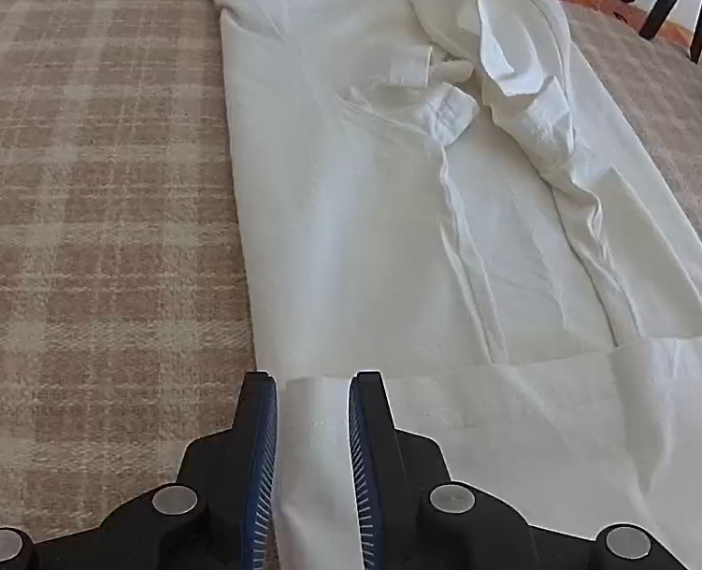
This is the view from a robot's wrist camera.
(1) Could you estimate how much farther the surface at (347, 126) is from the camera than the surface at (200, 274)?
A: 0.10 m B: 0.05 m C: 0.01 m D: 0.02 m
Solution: B: 0.05 m
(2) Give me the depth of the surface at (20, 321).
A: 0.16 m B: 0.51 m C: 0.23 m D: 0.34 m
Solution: A: 0.16 m
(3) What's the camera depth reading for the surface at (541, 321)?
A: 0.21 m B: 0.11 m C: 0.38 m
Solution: A: 0.21 m
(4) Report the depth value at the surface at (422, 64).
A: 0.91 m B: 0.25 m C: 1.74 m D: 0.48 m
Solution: B: 0.25 m
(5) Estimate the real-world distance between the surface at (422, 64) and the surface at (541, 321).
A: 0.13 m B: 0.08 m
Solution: A: 0.13 m
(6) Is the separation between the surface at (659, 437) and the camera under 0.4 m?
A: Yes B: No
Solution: A: Yes
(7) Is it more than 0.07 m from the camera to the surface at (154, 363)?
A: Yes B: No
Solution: A: Yes
